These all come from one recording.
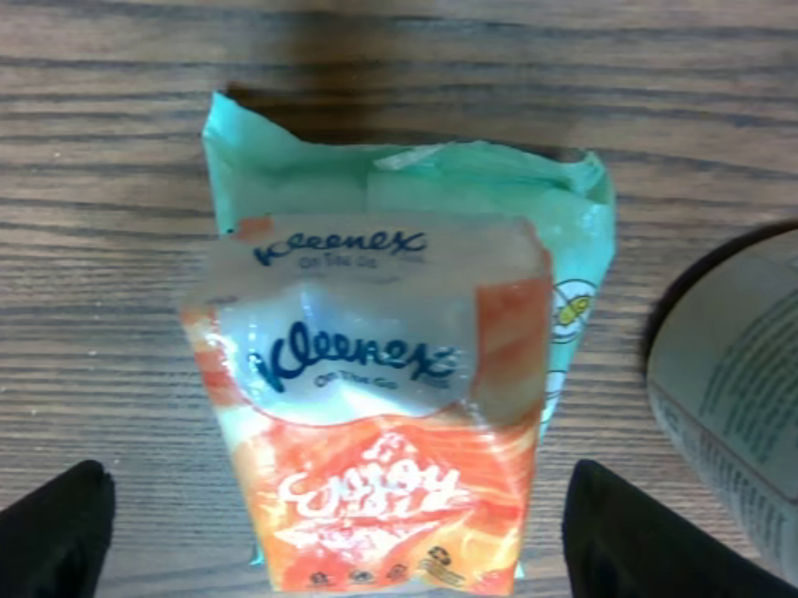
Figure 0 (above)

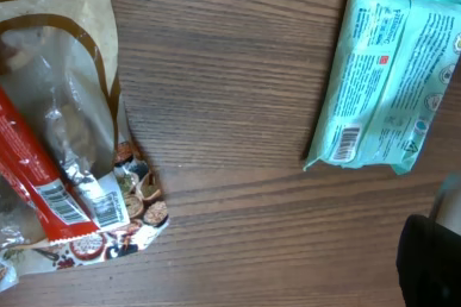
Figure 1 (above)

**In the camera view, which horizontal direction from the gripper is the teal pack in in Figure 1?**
right

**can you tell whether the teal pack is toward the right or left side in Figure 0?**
left

